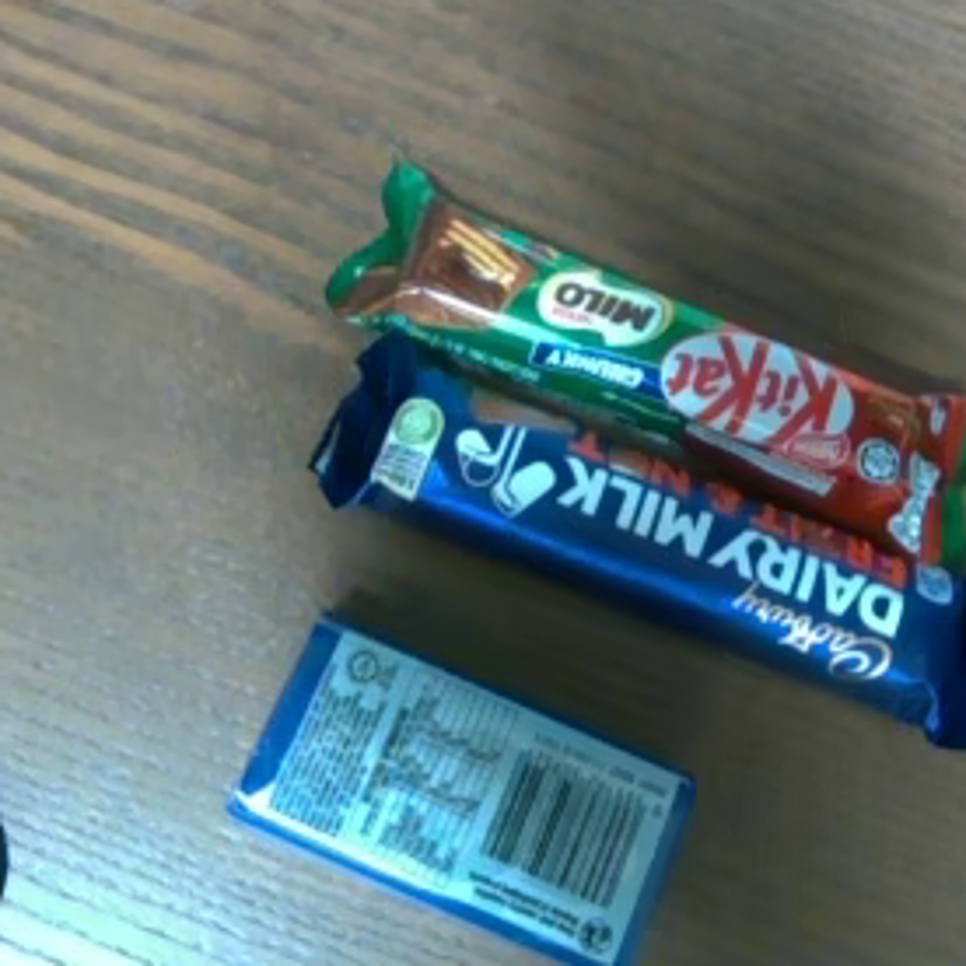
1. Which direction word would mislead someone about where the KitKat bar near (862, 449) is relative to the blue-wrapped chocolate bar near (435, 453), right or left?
Left
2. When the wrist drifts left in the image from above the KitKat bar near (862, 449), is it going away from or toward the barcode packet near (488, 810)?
Toward
